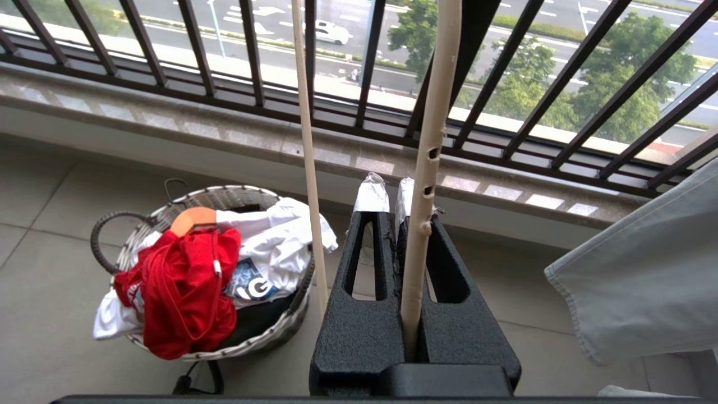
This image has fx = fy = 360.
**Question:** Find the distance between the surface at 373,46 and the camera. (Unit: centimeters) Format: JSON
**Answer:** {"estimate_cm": 71.2}

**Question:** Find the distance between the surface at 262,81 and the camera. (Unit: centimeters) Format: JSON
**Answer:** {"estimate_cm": 85.7}

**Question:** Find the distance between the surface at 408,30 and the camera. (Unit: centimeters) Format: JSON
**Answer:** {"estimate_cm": 72.2}

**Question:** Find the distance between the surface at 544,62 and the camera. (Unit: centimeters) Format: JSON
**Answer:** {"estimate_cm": 72.2}

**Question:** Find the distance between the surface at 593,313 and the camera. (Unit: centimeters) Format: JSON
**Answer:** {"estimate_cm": 57.3}

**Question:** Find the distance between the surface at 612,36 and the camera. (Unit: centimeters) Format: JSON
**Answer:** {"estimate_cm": 64.6}

